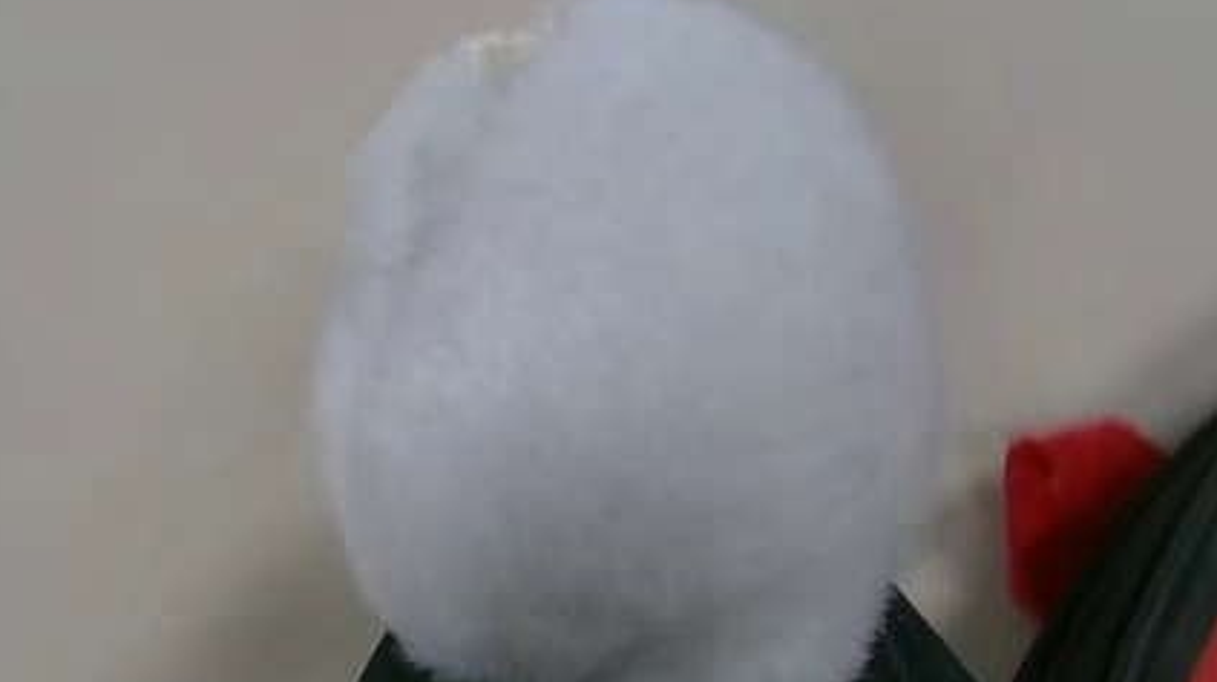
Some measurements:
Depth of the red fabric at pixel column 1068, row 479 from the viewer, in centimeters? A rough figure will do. 14
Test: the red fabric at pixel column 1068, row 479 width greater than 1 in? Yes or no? no
